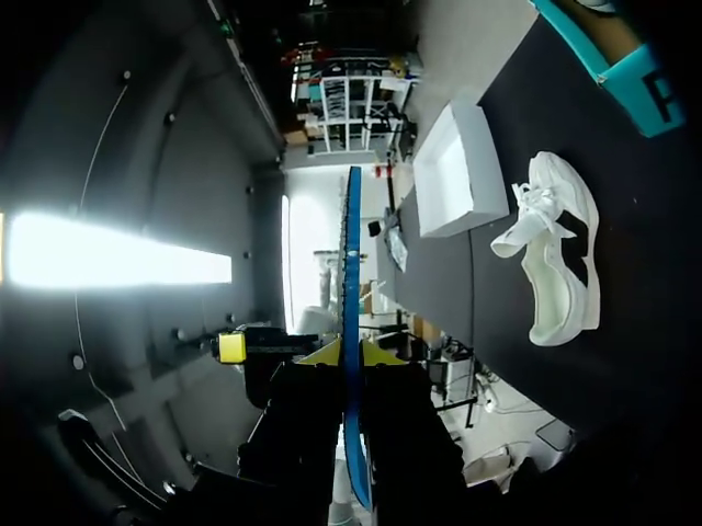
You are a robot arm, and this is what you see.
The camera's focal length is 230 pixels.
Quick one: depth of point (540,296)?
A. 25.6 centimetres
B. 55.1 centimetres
A. 25.6 centimetres
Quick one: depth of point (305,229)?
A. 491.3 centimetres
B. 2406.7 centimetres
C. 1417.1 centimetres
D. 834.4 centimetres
A. 491.3 centimetres
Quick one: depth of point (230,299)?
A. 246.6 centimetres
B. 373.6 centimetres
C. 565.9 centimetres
B. 373.6 centimetres
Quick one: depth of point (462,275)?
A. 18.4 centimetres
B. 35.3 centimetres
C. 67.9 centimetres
C. 67.9 centimetres
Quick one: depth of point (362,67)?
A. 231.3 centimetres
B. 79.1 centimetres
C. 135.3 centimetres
A. 231.3 centimetres
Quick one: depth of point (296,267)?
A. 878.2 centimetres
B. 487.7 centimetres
B. 487.7 centimetres
